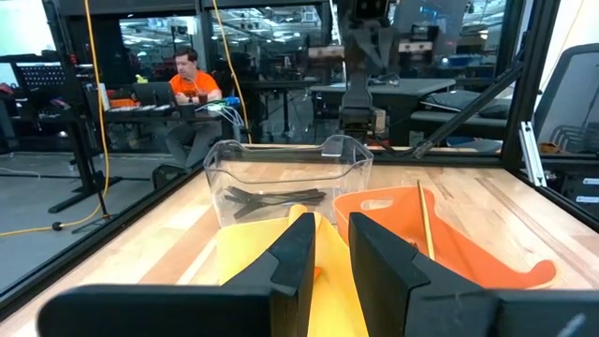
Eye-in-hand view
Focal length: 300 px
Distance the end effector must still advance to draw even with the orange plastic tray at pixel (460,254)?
20.5 centimeters.
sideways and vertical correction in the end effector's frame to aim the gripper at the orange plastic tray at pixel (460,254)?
17.6 centimeters to the right, 15.7 centimeters down.
